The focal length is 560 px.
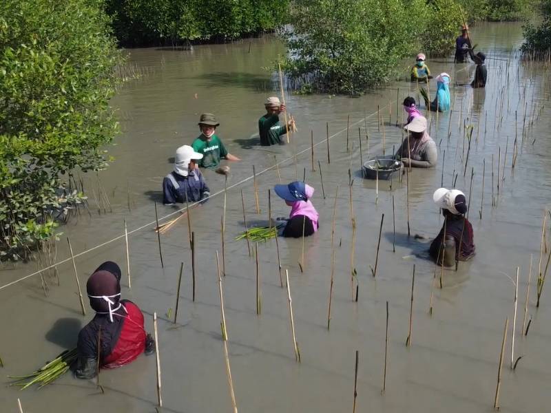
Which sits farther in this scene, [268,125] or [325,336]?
[268,125]

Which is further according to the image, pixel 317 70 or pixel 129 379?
pixel 317 70

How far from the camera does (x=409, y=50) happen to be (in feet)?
51.7

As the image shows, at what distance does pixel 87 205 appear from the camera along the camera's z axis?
25.8ft

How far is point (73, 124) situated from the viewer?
6246 millimetres

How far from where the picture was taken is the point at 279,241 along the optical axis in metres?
6.52

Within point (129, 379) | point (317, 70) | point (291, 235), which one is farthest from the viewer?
point (317, 70)

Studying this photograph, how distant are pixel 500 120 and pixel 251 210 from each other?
6449 millimetres

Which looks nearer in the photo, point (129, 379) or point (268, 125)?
point (129, 379)

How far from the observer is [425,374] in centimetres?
429

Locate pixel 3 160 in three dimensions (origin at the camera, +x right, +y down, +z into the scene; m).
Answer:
(-2.68, -0.46, 5.53)

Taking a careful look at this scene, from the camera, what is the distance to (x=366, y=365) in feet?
14.4

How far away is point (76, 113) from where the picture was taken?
20.8ft

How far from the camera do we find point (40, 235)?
577 cm

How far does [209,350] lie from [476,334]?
2.24m

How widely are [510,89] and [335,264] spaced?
10830 millimetres

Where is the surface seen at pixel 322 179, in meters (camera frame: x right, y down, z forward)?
(0.74, -0.42, 8.81)

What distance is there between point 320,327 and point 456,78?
13831 mm

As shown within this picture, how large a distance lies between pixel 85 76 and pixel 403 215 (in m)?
4.26

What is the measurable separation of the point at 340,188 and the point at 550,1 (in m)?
14.8

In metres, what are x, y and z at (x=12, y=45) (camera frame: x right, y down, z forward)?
(-3.06, -1.87, 6.55)

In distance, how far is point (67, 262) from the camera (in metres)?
6.25

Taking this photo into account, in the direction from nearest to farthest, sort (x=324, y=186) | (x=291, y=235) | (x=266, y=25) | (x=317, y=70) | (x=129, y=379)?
(x=129, y=379) → (x=291, y=235) → (x=324, y=186) → (x=317, y=70) → (x=266, y=25)
